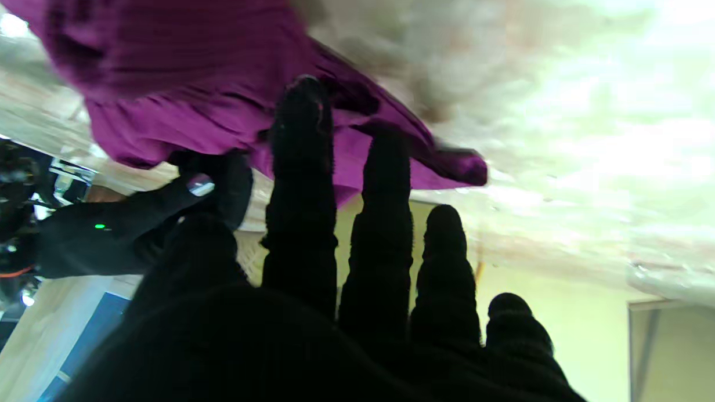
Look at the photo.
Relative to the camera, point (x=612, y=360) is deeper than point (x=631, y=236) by 11.2 inches.
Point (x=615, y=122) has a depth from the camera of 5.2 inches.
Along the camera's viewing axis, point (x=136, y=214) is 8.5 inches out.
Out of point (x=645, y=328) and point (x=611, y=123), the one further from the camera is point (x=645, y=328).
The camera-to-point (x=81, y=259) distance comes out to 8.7 inches.
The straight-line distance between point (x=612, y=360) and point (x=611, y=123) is 24.6 inches.
